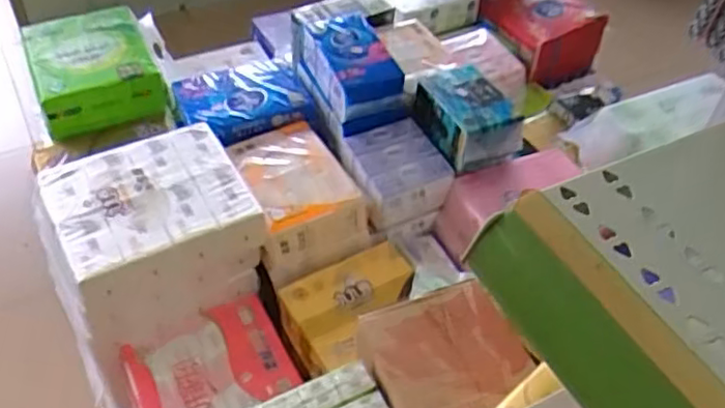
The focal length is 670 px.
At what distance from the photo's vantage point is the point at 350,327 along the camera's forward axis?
1276mm

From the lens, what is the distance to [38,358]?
1.782m

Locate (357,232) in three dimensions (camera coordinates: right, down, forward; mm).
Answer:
(-10, 59, 1397)

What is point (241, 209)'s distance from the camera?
123.9 cm

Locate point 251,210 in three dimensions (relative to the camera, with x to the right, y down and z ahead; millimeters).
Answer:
(-205, 12, 1241)

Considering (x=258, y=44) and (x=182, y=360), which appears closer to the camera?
(x=182, y=360)

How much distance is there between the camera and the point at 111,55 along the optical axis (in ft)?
5.388

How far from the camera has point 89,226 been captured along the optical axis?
1.201 metres

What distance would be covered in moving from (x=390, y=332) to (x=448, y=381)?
0.394 feet

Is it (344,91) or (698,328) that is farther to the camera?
(344,91)

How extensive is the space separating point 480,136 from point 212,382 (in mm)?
718

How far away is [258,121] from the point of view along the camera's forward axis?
152.5cm

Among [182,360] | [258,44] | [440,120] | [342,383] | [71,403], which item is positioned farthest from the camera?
[258,44]

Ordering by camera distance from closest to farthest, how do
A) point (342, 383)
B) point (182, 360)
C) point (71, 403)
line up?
point (342, 383), point (182, 360), point (71, 403)

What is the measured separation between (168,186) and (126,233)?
14.5 centimetres

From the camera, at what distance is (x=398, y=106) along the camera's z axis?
1509 millimetres

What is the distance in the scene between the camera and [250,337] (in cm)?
134.4

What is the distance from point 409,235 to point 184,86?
0.662m

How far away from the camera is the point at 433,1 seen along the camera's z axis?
7.113 ft

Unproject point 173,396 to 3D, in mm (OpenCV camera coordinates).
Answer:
(-343, 349, 1222)

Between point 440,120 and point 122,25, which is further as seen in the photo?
point 122,25

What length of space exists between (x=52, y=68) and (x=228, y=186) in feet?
2.228

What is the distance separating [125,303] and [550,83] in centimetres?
145.8
